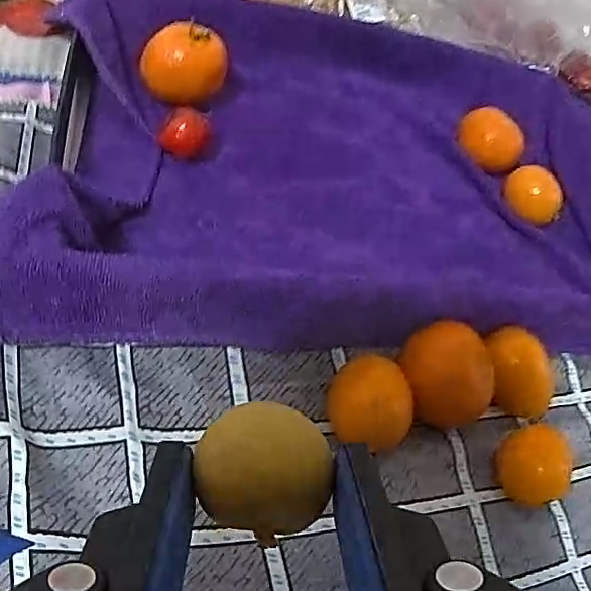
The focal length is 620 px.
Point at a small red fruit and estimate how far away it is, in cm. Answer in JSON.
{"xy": [185, 132], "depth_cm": 27.0}
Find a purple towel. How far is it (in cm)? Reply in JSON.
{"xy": [331, 215], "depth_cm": 28.8}
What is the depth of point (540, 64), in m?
0.41
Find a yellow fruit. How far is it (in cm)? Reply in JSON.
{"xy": [370, 396], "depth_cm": 21.2}
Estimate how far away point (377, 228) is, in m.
0.29
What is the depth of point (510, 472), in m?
0.22
